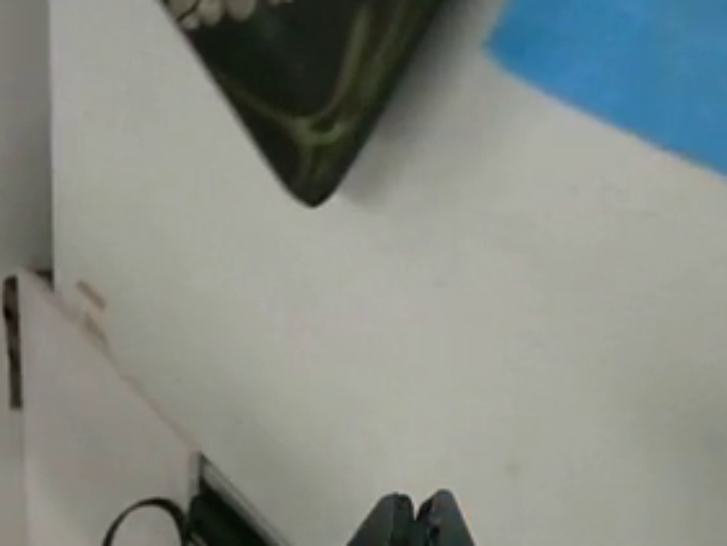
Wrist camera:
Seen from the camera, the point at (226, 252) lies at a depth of 42.6 centimetres.
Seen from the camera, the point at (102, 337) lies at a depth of 54.3 centimetres.
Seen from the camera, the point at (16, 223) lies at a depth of 58.7 centimetres.
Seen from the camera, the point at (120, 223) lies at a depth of 49.7 centimetres.
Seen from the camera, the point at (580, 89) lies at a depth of 26.5 centimetres.
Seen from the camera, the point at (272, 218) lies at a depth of 39.3 centimetres.
